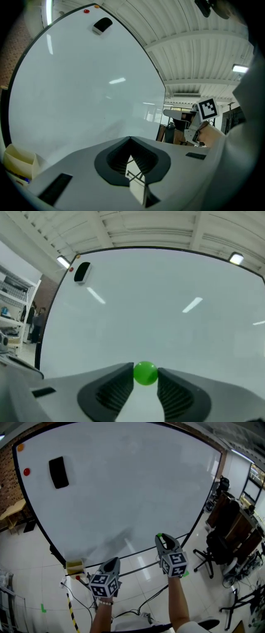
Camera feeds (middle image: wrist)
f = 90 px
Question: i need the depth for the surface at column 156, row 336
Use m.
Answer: 0.276

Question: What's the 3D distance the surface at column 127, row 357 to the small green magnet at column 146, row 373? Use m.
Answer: 0.188

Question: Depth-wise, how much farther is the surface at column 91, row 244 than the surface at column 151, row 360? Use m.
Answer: 1.411

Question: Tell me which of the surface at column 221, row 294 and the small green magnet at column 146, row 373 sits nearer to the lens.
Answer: small green magnet at column 146, row 373

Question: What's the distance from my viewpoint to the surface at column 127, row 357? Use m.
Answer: 0.276

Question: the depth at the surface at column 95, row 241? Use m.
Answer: 1.590

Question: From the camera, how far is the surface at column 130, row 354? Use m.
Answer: 0.277

